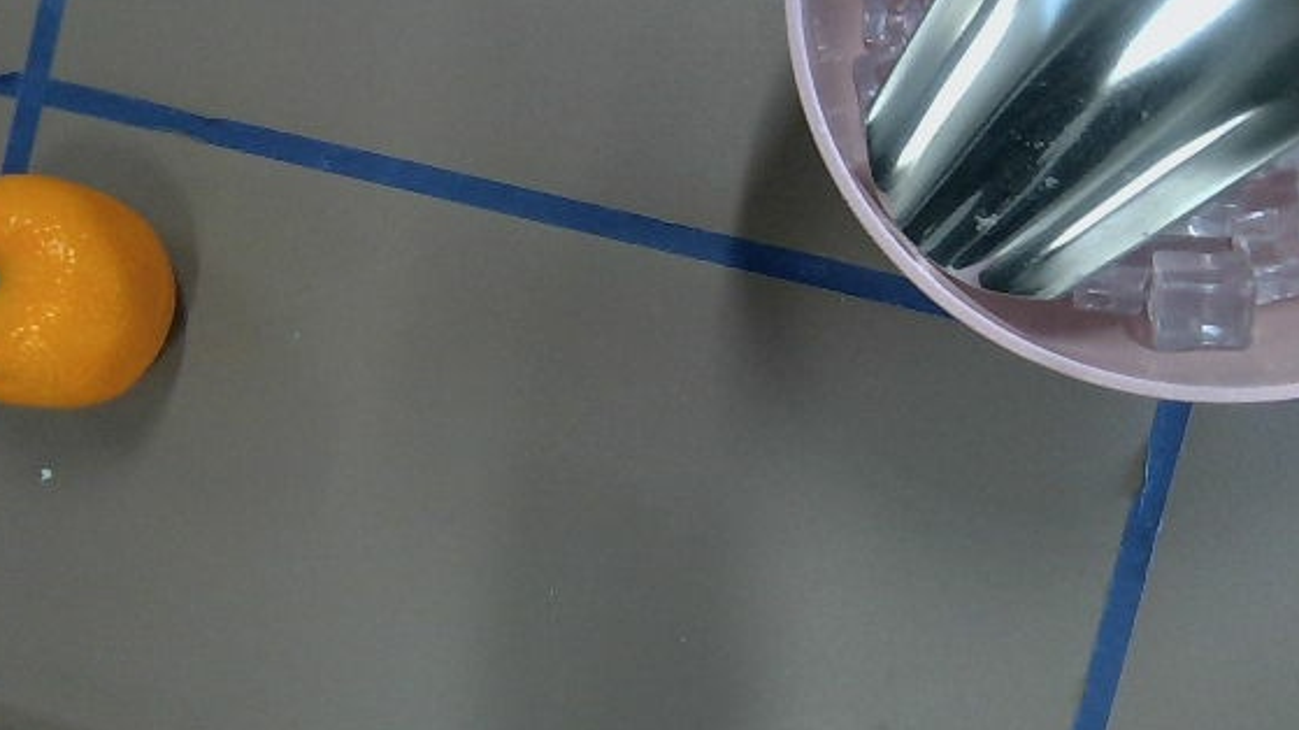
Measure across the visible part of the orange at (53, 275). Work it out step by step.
Actual size ≈ 7.2 cm
Endpoints: (53, 177), (53, 405)
Size in the image = 405 - 177 = 228 px
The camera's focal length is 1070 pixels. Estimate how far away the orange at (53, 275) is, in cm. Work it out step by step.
Distance from the camera = focal length · actual size / size in the image = 1070 · 7.2 / 228 = 33.8 cm
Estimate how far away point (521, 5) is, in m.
0.362
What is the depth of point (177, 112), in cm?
37.6
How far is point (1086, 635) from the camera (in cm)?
34.4
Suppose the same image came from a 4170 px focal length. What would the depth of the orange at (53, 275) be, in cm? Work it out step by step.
Distance from the camera = focal length · actual size / size in the image = 4170 · 7.2 / 228 = 131.7 cm
